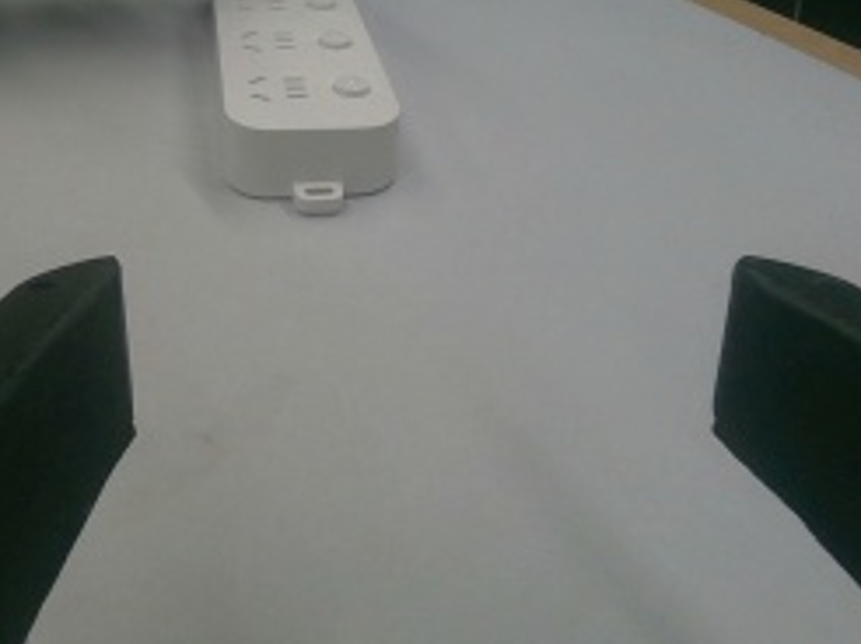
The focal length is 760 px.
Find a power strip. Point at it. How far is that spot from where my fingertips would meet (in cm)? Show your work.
Where the fingertips would meet: pixel (401, 292), depth ~ 11.2 cm
Power strip: pixel (309, 127), depth ~ 27.7 cm
Ahead = object depth - fingertip depth = 27.7 - 11.2 = 16.5 cm
Right of the fingertips ~ -2.0 cm
Down from the fingertips ~ -5.0 cm
Straight-line distance = sqrt(ahead**2 + right**2 + down**2) = sqrt(16.5**2 + (-2.0)**2 + (-5.0)**2) = 17.4 cm
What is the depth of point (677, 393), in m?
0.236
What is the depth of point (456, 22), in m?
0.438
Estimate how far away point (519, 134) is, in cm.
34.8
